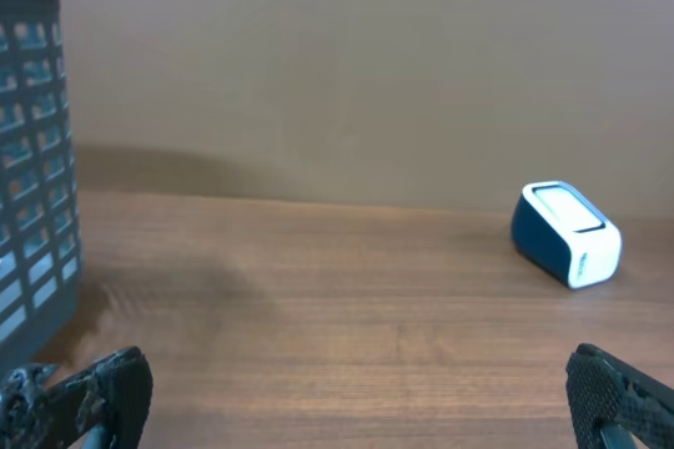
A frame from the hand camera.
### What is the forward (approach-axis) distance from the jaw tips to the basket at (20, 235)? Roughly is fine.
roughly 0.18 m

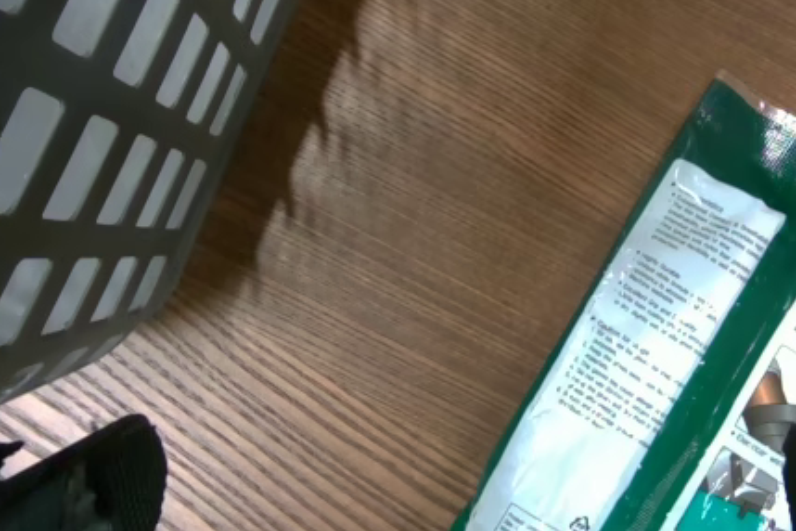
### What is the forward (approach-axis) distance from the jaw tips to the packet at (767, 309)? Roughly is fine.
roughly 0.14 m

